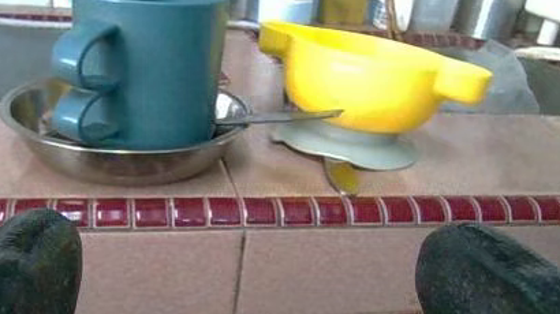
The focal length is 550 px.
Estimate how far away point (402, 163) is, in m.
0.35
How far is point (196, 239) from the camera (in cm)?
28.8
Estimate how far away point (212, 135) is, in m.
0.32
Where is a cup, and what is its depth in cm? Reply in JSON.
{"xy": [140, 55], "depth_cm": 26.3}
